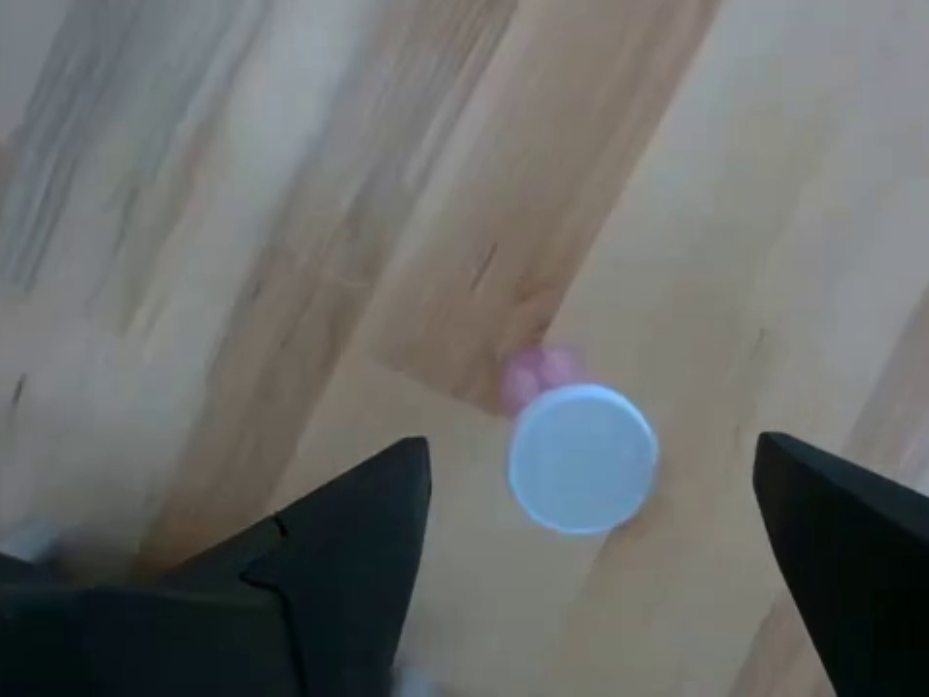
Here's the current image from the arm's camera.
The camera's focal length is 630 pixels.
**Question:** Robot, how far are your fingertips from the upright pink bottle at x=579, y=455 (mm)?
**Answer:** 5 mm in a straight line.

